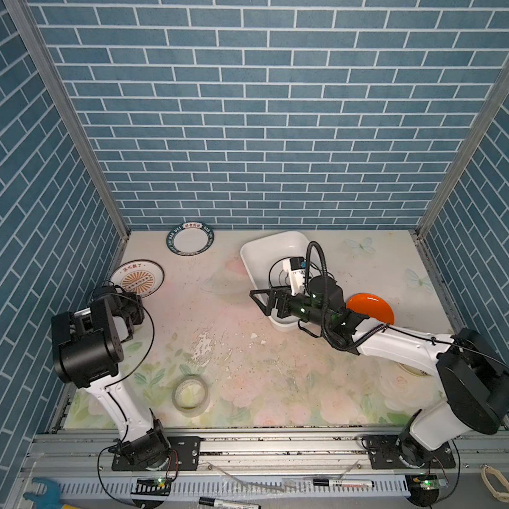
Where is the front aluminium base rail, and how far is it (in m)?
(292, 469), 0.741 m
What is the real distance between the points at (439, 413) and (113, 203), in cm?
116.6
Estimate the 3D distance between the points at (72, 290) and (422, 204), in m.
1.250
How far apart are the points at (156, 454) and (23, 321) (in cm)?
44.1
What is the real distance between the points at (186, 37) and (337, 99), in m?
0.433
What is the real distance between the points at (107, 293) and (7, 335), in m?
0.217
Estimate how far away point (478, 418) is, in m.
0.451
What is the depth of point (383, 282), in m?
1.089
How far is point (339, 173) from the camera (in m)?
1.079
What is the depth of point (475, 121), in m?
0.943
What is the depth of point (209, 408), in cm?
82.3
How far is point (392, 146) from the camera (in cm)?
101.0
